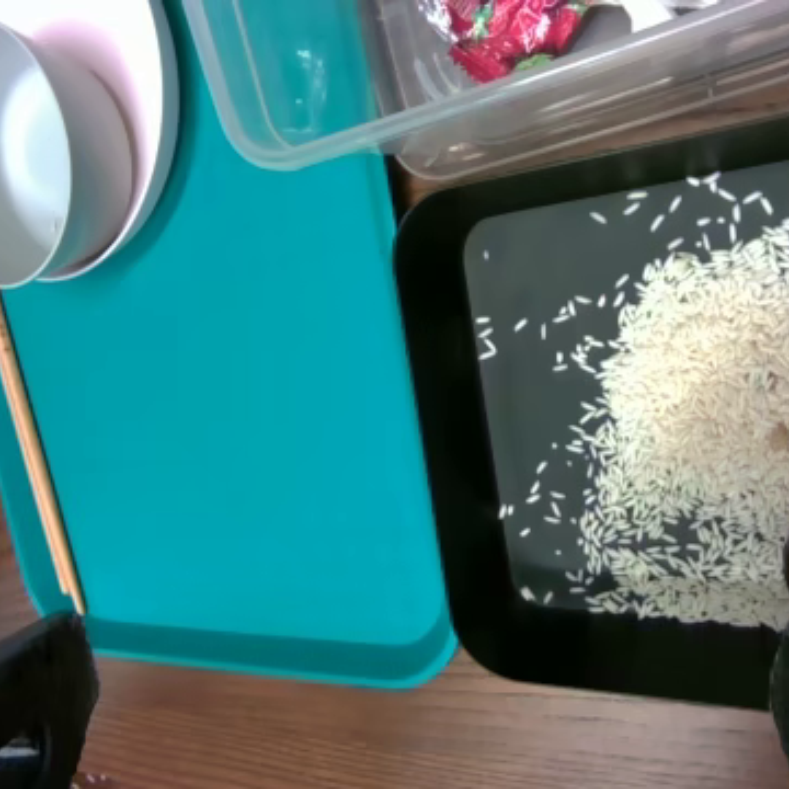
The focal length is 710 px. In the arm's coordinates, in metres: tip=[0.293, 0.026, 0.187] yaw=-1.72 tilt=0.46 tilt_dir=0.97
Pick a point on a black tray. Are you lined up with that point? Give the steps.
Black tray: at (432, 395)
Spot straight below the gripper: (645, 378)
Offset right in the picture ≈ -0.079 m
Offset up in the picture ≈ -0.012 m
Picture right, in the arm's axes = (cos(yaw), sin(yaw)) = (cos(-1.72), sin(-1.72)) = (-0.149, -0.989)
Picture up, in the arm's axes = (-sin(yaw), cos(yaw)) = (0.989, -0.149)
Move = offset right × picture right + offset up × picture up = -0.079 × (-0.149, -0.989) + (-0.012) × (0.989, -0.149) = (0.000, 0.080) m
Target = tip + move = (0.293, 0.026) + (0.000, 0.080) = (0.293, 0.106) m
Length of the move = √(0.000² + 0.080²) = 0.080 m
Lined up (within 0.02 m)? 0.080 ≥ 0.02, so no
